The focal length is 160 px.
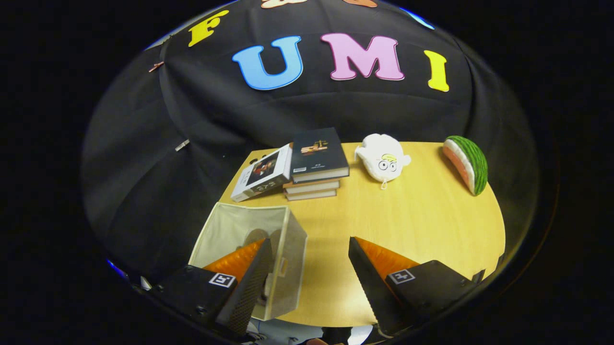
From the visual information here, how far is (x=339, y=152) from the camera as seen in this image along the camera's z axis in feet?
1.584

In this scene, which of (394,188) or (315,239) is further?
(394,188)

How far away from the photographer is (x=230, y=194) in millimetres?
621

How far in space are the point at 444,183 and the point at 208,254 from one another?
0.764 m

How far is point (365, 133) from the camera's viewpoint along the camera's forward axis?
76.6cm

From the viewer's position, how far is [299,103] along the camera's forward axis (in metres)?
0.678

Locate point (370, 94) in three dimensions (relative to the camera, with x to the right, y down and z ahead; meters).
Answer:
(0.274, -0.456, 0.602)

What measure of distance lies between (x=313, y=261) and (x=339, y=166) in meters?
0.303

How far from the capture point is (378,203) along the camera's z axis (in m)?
0.448

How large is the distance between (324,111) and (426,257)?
2.554 feet

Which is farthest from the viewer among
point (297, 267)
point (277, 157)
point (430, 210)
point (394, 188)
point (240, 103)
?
point (240, 103)

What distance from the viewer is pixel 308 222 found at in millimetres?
456

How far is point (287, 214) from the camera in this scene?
0.917ft

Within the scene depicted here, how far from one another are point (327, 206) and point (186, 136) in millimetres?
966

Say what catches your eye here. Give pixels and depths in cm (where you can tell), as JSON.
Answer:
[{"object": "watermelon-slice cushion", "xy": [467, 162]}, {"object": "wooden table", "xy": [412, 225], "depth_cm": 35.9}, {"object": "white plush toy", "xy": [383, 158], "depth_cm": 45.8}]

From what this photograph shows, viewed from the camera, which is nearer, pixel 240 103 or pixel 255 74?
pixel 255 74

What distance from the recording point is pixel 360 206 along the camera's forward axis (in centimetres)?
45.6

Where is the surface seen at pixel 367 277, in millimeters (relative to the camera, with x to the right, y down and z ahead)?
(40, 82, 88)
